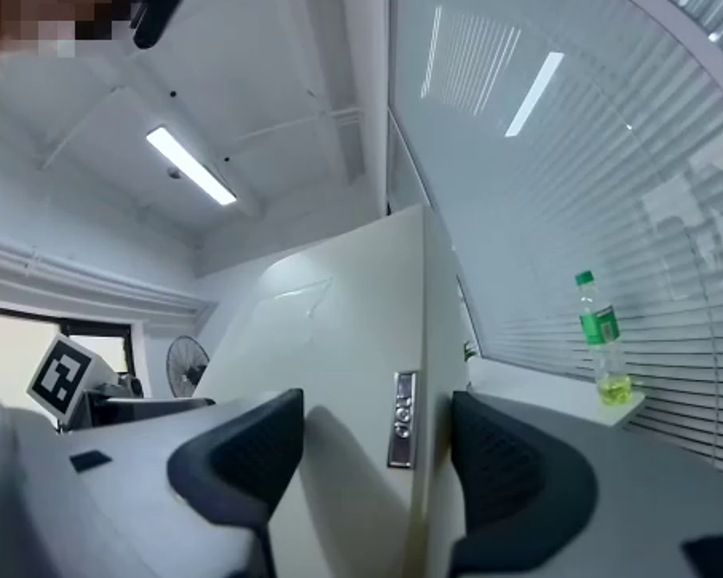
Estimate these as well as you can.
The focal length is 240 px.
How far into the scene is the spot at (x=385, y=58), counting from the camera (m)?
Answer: 0.97
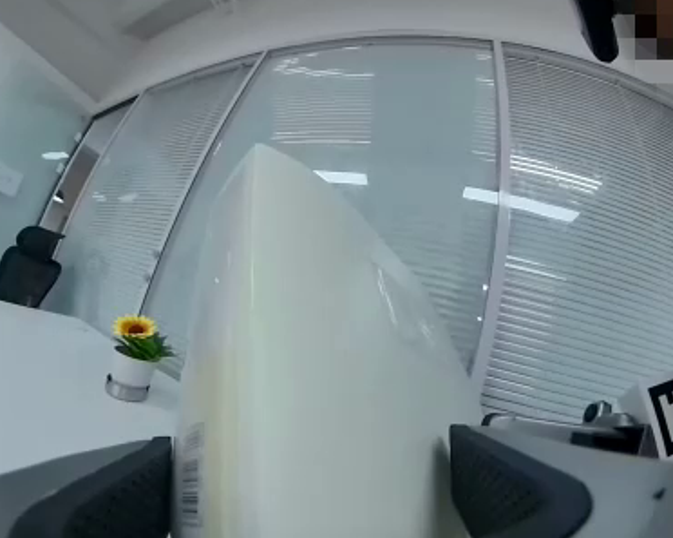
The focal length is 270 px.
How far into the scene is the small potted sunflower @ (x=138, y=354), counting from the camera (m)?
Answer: 0.47
